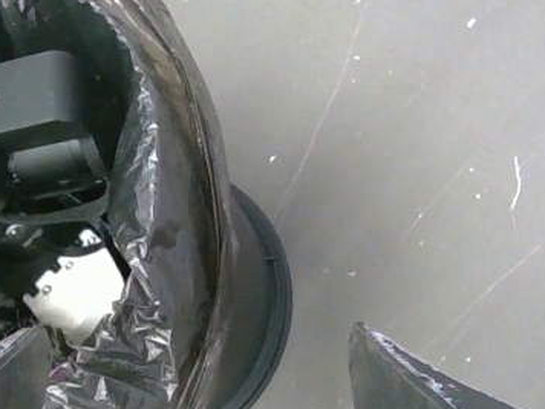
the dark round container at column 254, row 331 depth (from camera) (inches): 16.9
estimated depth of the point at column 287, row 45 (inches): 20.6
the point at column 66, row 140 distance to camera (inches): 10.2
